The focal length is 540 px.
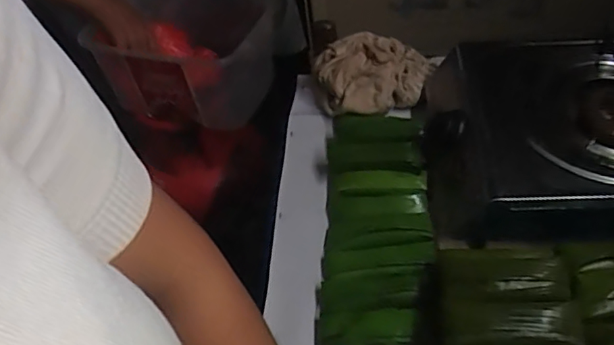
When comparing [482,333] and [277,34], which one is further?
[277,34]

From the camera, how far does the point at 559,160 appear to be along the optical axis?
1.874ft

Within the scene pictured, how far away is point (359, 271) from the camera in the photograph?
0.619m

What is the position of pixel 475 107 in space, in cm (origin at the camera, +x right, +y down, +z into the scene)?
(20.4, -7.9, 63.9)

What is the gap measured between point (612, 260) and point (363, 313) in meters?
0.257

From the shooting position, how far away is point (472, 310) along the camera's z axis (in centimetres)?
50.0

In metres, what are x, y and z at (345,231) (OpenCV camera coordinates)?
(0.048, 0.070, 0.662)

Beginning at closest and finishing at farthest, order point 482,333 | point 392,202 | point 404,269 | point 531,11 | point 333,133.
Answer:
point 482,333 < point 404,269 < point 392,202 < point 333,133 < point 531,11

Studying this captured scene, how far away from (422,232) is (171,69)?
1.696ft

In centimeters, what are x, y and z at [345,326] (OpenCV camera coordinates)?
(4.1, 15.8, 57.3)

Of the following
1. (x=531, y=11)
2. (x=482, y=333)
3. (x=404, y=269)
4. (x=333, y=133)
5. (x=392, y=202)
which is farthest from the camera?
(x=531, y=11)

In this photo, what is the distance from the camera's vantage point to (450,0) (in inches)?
40.57

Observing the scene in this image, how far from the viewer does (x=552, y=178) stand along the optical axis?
0.550 m

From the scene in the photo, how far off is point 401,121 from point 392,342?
0.303 metres

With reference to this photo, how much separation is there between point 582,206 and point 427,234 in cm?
17.1

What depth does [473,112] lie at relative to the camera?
63.3cm

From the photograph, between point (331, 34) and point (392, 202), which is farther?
point (331, 34)

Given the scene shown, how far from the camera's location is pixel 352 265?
629 millimetres

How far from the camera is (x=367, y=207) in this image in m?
0.675

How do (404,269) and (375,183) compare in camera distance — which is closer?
(404,269)

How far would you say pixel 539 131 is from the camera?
610 millimetres

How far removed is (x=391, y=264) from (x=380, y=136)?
0.605 feet

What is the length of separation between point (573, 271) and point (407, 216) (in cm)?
19.7
